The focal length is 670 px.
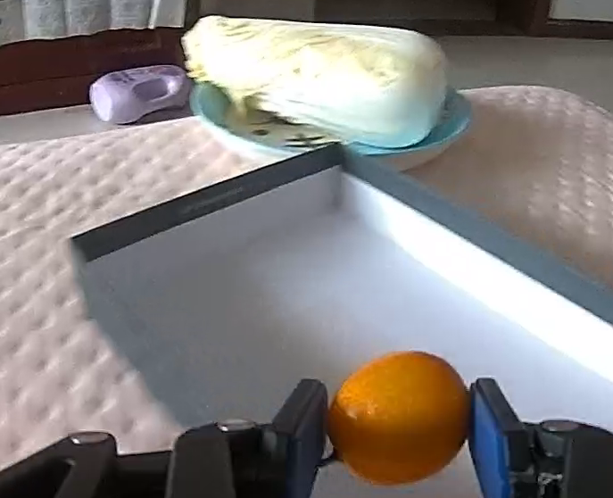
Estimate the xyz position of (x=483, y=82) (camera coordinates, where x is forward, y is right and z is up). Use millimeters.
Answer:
(2126, 582, 559)

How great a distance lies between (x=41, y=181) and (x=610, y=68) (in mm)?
2497

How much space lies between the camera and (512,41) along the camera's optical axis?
256.2 cm

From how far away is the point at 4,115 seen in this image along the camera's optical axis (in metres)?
1.626

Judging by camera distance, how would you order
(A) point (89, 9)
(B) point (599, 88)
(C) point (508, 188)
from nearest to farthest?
(C) point (508, 188) → (A) point (89, 9) → (B) point (599, 88)

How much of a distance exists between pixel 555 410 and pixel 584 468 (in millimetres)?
205

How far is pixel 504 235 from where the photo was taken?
1.038 ft

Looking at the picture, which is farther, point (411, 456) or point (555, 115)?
point (555, 115)

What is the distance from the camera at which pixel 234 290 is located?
13.30 inches

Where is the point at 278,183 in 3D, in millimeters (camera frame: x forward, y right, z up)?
(372, -16, 37)

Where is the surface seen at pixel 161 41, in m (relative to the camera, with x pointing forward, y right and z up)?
(1.685, -0.394, 0.544)

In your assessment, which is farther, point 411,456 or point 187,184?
point 187,184

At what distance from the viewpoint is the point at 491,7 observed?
2.903 m

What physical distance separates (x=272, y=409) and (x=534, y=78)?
2.202 meters

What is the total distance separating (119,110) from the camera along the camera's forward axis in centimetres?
157.7

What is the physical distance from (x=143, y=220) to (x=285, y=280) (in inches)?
3.13

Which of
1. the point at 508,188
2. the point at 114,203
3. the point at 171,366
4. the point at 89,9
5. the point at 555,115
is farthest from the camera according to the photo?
the point at 89,9

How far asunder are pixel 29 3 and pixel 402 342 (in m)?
1.549

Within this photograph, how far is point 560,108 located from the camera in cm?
58.2

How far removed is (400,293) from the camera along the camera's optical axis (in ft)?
1.118

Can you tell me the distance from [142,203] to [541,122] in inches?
13.69

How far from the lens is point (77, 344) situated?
0.303 m

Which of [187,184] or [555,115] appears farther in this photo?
[555,115]
